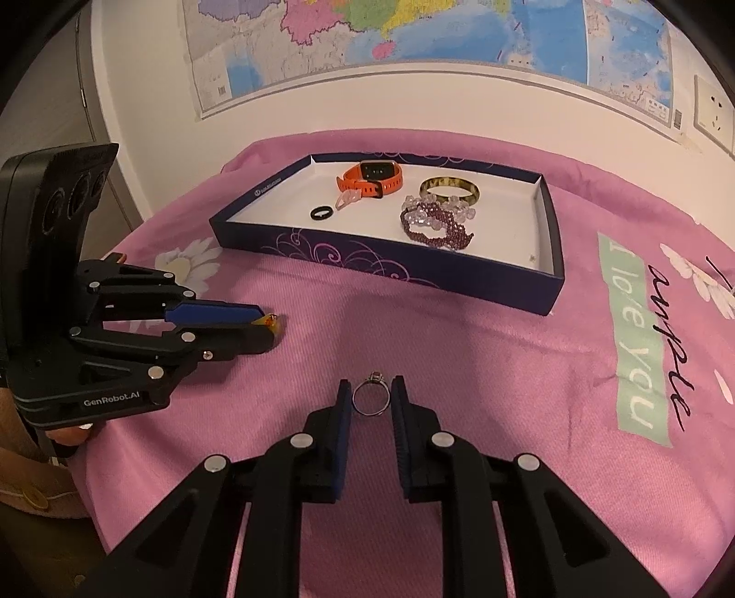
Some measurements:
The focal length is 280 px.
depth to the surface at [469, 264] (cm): 15
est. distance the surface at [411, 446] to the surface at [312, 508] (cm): 6
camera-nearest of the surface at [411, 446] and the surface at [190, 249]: surface at [411, 446]
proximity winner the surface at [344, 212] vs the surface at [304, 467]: surface at [304, 467]
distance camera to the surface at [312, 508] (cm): 10
